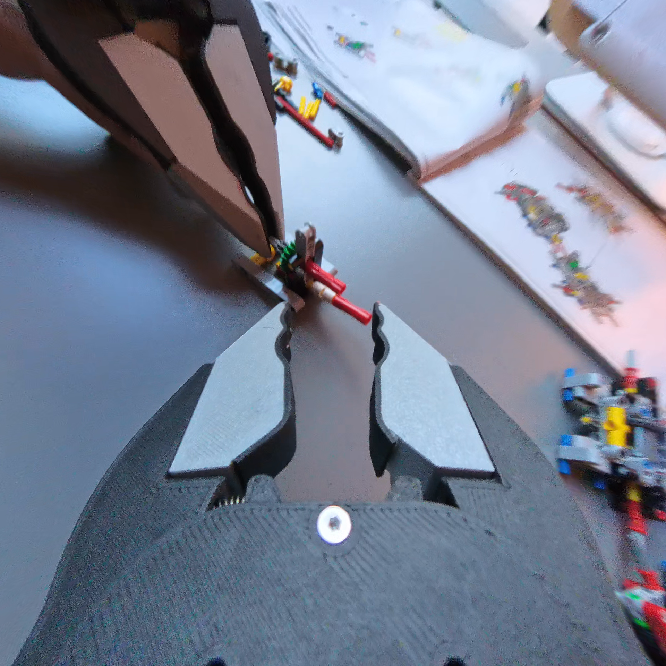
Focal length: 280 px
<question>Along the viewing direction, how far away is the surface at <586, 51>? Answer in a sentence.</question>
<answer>From the viewpoint of this photo, the surface at <586, 51> is 27.3 centimetres away.</answer>
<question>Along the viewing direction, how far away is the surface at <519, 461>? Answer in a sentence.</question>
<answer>From the viewpoint of this photo, the surface at <519, 461> is 6.4 centimetres away.</answer>
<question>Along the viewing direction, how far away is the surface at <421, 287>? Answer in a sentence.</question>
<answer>From the viewpoint of this photo, the surface at <421, 287> is 20.6 centimetres away.</answer>
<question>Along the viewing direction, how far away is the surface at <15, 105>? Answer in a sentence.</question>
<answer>From the viewpoint of this photo, the surface at <15, 105> is 18.3 centimetres away.</answer>
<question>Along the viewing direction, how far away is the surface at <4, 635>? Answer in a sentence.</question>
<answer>From the viewpoint of this photo, the surface at <4, 635> is 10.4 centimetres away.</answer>
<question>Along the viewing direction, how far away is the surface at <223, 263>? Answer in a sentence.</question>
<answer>From the viewpoint of this photo, the surface at <223, 263> is 17.7 centimetres away.</answer>
